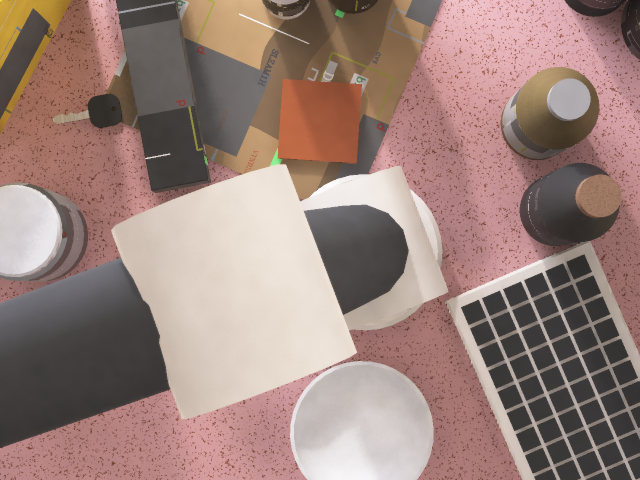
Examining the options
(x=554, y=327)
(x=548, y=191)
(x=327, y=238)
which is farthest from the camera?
(x=554, y=327)

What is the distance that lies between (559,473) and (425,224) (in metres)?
0.233

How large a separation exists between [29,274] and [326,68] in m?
0.315

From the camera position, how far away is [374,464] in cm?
143.3

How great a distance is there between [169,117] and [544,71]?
1.013ft

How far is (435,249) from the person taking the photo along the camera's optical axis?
4.610 feet

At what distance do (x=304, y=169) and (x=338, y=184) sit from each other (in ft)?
0.155

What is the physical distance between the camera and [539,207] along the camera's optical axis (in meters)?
1.314

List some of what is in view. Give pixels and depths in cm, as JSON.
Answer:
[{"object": "tile", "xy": [319, 121], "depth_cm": 143.5}, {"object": "bottle", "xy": [570, 205], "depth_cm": 125.5}]

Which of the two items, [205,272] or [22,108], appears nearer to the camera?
[205,272]

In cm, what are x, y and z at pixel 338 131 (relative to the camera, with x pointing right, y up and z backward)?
(1.5, 9.0, -143.5)

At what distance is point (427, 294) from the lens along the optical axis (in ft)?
4.288

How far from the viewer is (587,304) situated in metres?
1.424

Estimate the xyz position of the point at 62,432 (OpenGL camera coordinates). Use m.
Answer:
(-0.215, -0.160, -1.438)

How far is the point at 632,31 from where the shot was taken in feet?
4.591

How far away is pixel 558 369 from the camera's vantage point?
56.00 inches

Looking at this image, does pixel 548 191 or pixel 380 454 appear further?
pixel 380 454

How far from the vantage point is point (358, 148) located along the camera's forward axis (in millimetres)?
1443
